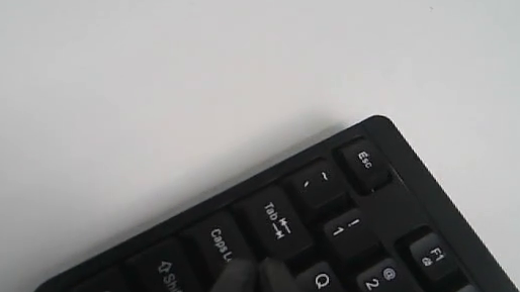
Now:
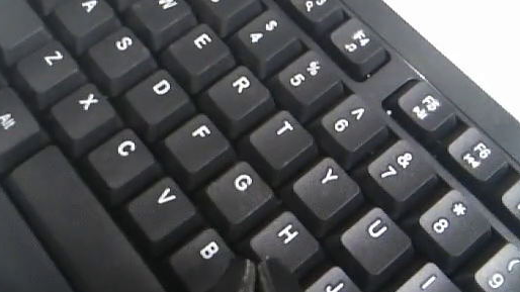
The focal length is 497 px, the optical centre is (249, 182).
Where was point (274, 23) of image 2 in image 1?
out of view
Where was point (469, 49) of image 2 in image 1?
out of view
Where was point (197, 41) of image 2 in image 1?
out of view
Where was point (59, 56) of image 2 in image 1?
out of view
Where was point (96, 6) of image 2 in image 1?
out of view
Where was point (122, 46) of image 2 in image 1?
out of view
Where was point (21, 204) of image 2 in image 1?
out of view
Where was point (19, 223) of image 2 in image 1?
out of view
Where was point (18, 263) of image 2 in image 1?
out of view
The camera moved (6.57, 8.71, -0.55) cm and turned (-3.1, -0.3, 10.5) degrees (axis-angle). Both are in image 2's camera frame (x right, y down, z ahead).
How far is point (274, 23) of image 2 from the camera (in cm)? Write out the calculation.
Match in image 1: out of view, so can't triangulate
Depth by eye ≈ 15.3 cm
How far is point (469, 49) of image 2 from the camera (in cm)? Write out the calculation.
Match in image 1: out of view, so can't triangulate
Depth by eye ≈ 17.4 cm
